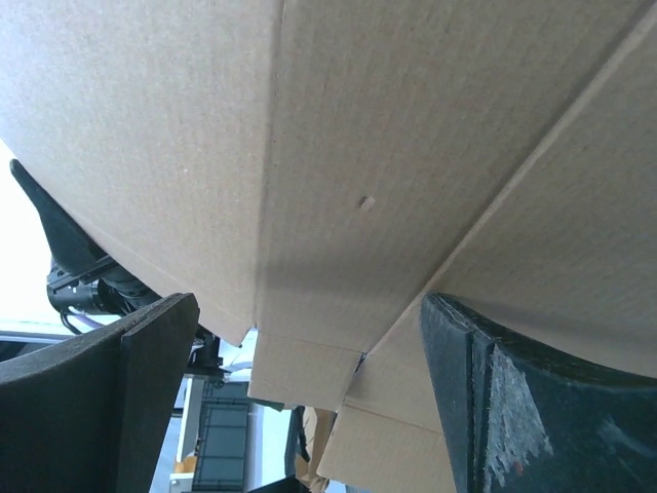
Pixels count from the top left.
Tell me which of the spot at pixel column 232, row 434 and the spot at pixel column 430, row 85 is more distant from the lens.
the spot at pixel column 232, row 434
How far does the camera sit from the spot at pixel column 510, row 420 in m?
0.078 m
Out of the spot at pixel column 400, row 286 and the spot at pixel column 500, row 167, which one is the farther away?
the spot at pixel column 400, row 286
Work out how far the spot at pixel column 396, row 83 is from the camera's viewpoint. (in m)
0.087 m
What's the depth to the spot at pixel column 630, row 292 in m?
0.116 m
